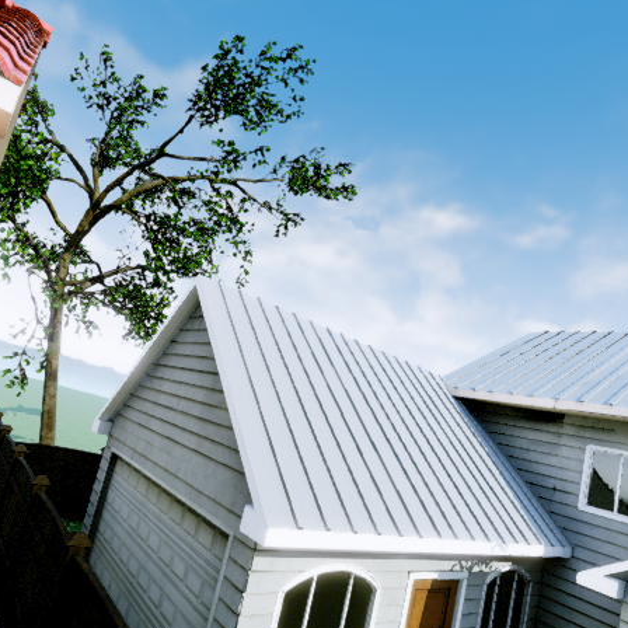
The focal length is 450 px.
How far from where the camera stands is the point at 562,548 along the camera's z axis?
9527 millimetres

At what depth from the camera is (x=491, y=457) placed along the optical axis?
10608 millimetres

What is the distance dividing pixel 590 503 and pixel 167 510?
28.7ft

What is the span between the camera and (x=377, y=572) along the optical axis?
6.53 m

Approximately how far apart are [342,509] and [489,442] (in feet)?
22.5

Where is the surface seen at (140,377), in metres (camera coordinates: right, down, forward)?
(-3.74, 1.39, 9.17)

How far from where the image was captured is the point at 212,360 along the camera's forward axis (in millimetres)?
7280

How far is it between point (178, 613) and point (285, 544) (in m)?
2.58

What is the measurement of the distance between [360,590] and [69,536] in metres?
4.13

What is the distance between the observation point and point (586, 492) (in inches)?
396

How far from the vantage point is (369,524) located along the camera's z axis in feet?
19.2

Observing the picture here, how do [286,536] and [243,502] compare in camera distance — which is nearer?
[286,536]

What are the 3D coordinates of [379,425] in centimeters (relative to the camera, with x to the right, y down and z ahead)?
(113, 205, 819)

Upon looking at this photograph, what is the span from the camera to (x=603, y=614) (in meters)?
9.11

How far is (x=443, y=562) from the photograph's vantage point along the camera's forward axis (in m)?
7.62

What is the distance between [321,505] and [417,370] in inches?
280

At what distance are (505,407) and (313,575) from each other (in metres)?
7.90

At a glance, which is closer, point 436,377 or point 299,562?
point 299,562

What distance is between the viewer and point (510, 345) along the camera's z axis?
51.9ft

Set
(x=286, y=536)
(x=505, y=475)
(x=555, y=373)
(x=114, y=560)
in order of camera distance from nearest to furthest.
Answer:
(x=286, y=536) < (x=114, y=560) < (x=505, y=475) < (x=555, y=373)

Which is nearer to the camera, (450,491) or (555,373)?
(450,491)

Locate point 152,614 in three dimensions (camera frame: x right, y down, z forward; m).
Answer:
(-2.50, 4.66, 6.36)

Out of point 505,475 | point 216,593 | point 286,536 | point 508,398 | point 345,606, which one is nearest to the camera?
point 286,536
